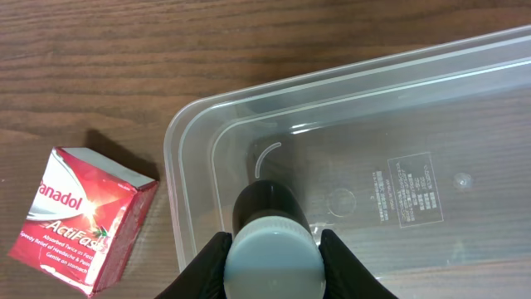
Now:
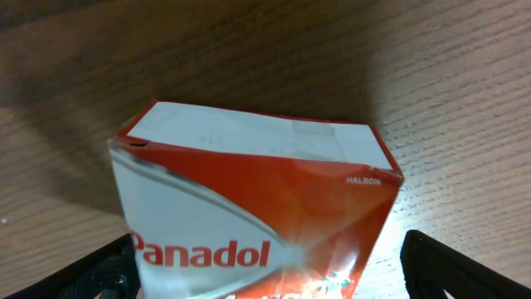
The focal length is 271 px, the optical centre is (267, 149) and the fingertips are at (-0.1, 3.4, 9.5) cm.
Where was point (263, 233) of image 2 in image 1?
[82, 194]
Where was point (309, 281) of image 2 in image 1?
[91, 227]
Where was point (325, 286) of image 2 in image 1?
[97, 232]
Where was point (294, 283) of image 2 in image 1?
[85, 225]
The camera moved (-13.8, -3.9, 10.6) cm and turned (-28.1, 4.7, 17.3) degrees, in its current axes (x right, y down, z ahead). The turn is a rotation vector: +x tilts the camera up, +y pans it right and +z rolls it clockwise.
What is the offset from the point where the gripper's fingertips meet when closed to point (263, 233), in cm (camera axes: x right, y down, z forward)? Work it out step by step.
Same point in image 1: (82, 194)
Lens distortion: small
With the camera's turn undone = (82, 194) rotated by (28.1, -4.7, -17.3) degrees = (53, 120)
Disparity in x = 53 - 263 = -210 px
Pixels from centre = 53 - 267 = -214 px
Depth = (focal length · move right - pixels from centre · move ahead) / disparity = (271 · (-13.8) - (-214) · 10.6) / (-210) = (-3739.8 - (-2268.4)) / (-210) = -1471.4 / (-210) = 7.0 cm
Right of the camera = (x - centre x) · depth / focal length = (263 - 267) · 7.0 / 271 = -0.1 cm
Down from the camera = (y - centre y) · depth / focal length = (233 - 149) · 7.0 / 271 = 2.2 cm
Offset = (right, down, depth) - fingertips = (-0.1, 2.2, 7.0) - (-0.1, 3.4, 9.5) = (0.0, -1.2, -2.5) cm
If I closed now, would that point be between the fingertips? no
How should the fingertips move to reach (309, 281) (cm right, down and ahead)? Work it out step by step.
Same point in image 1: (91, 227)
Lens distortion: small
With the camera's turn undone = (91, 227) rotated by (28.1, -4.7, -17.3) degrees = (82, 146)
Disparity in x = 82 - 309 = -227 px
Pixels from centre = 82 - 267 = -185 px
Depth = (focal length · move right - pixels from centre · move ahead) / disparity = (271 · (-13.8) - (-185) · 10.6) / (-227) = (-3739.8 - (-1961)) / (-227) = -1778.8 / (-227) = 7.8 cm
Right of the camera = (x - centre x) · depth / focal length = (309 - 267) · 7.8 / 271 = 1.2 cm
Down from the camera = (y - centre y) · depth / focal length = (281 - 149) · 7.8 / 271 = 3.8 cm
Offset = (right, down, depth) - fingertips = (1.2, 3.8, 7.8) - (-0.1, 3.4, 9.5) = (1.3, 0.4, -1.7) cm
If I closed now, would that point be between the fingertips? yes
